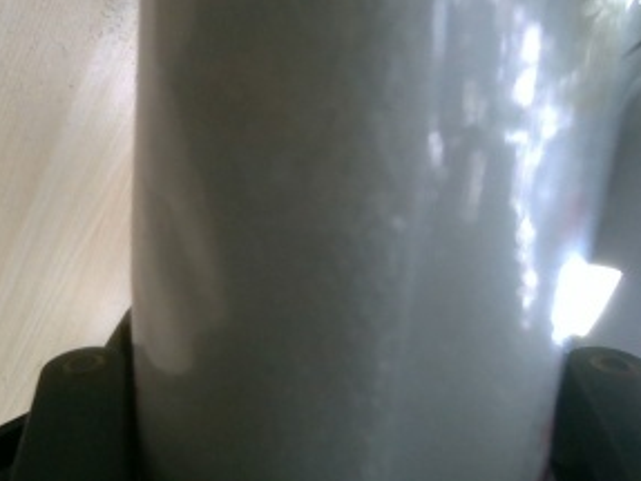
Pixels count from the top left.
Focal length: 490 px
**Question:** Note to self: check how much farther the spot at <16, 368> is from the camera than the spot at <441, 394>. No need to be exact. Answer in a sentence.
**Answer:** Depth difference is 22 cm.

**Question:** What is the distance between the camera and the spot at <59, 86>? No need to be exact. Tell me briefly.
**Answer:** Roughly 20 cm from the viewpoint.

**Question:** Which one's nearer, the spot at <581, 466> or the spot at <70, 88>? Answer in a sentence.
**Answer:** Pretty sure it's the spot at <581, 466>.

